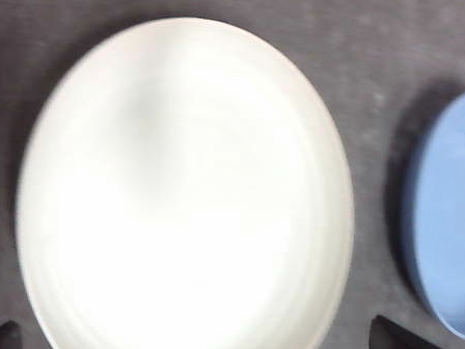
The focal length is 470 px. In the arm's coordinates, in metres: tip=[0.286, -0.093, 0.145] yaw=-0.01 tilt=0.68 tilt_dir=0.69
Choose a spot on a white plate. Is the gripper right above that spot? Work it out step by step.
White plate: pixel (186, 205)
Spot straight below the gripper: (71, 295)
Gap right in the image: about 0.067 m
Gap up in the image: about 0.045 m
Image right, in the arm's axes = (cos(yaw), sin(yaw)) = (cos(-0.01), sin(-0.01)) = (1.000, -0.010)
Image up, in the arm's axes = (-sin(yaw), cos(yaw)) = (0.010, 1.000)
Move = gap right * image right + gap up * image up = 0.067 * (1.000, -0.010) + 0.045 * (0.010, 1.000) = (0.067, 0.044) m
Goal = tip + move = (0.286, -0.093) + (0.067, 0.044) = (0.353, -0.049) m
Distance to move = sqrt(0.067^2 + 0.044^2) = 0.080 m
Lined up (within 0.02 m)? 0.080 >= 0.02, so no
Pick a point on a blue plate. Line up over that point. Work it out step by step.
Blue plate: pixel (463, 189)
Spot straight below the gripper: (71, 295)
Gap right in the image: about 0.334 m
Gap up in the image: about 0.068 m
Image right, in the arm's axes = (cos(yaw), sin(yaw)) = (cos(-0.01), sin(-0.01)) = (1.000, -0.010)
Image up, in the arm's axes = (-sin(yaw), cos(yaw)) = (0.010, 1.000)
Move = gap right * image right + gap up * image up = 0.334 * (1.000, -0.010) + 0.068 * (0.010, 1.000) = (0.335, 0.065) m
Goal = tip + move = (0.286, -0.093) + (0.335, 0.065) = (0.621, -0.028) m
Distance to move = sqrt(0.335^2 + 0.065^2) = 0.341 m
Lined up already (within 0.02 m)? 0.341 >= 0.02, so no
